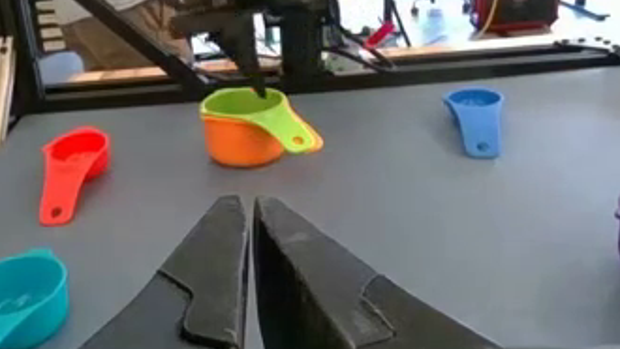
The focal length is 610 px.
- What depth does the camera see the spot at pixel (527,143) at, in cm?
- Approximately 64.4 cm.
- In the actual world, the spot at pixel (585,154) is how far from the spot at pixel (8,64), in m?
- My estimate is 0.641 m.
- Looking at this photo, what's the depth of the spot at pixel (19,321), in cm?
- It's roughly 34.1 cm from the lens.
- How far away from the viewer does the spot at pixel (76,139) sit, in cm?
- 59.2 cm, roughly.
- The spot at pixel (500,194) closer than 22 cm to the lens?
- No.
